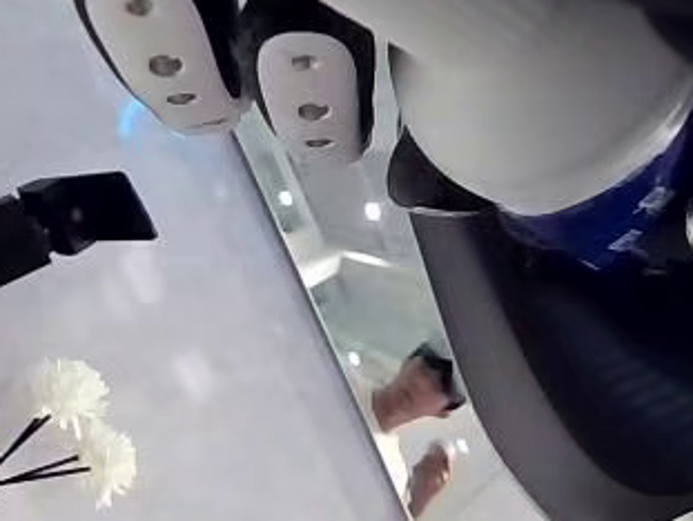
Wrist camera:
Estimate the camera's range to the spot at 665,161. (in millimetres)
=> Approximately 98 mm
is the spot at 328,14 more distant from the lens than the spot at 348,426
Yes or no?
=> No
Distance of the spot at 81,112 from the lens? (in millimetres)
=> Approximately 446 mm
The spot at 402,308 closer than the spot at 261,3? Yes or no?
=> No
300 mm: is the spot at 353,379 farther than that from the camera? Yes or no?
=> Yes
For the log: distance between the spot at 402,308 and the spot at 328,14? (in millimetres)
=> Approximately 483 mm
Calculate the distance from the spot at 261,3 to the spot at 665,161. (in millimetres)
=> Approximately 65 mm
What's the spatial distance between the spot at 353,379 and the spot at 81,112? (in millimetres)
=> Approximately 277 mm
